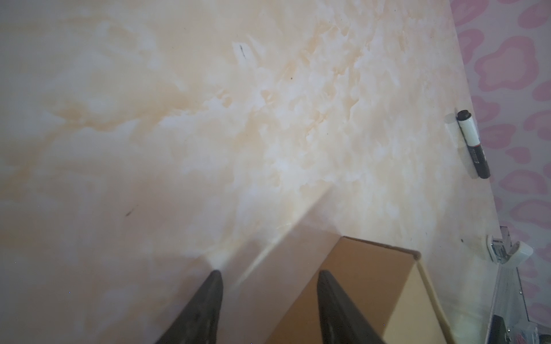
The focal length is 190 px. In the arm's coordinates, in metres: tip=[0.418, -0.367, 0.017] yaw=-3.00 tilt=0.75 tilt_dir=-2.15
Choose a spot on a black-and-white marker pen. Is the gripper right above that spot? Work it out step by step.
Black-and-white marker pen: at (465, 121)
Where the gripper would land: (250, 270)
Gap right in the picture ≈ 0.382 m
Gap up in the picture ≈ 0.143 m
Picture right, in the arm's axes = (cos(yaw), sin(yaw)) = (cos(-3.00), sin(-3.00)) = (-0.990, -0.141)
Picture up, in the arm's axes = (-sin(yaw), cos(yaw)) = (0.141, -0.990)
Move = gap right × picture right + gap up × picture up = 0.382 × (-0.990, -0.141) + 0.143 × (0.141, -0.990) = (-0.358, -0.195) m
Target = tip + move = (0.418, -0.367) + (-0.358, -0.195) = (0.060, -0.562) m
Distance to move = √((-0.358)² + (-0.195)²) = 0.408 m
Lined up (within 0.02 m)? 0.408 ≥ 0.02, so no
